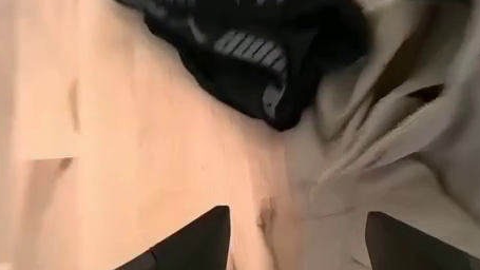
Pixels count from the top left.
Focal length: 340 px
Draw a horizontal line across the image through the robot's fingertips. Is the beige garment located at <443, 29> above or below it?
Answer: Above.
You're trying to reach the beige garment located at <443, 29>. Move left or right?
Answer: Right.
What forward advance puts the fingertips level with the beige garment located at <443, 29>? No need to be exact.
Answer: 6 in.
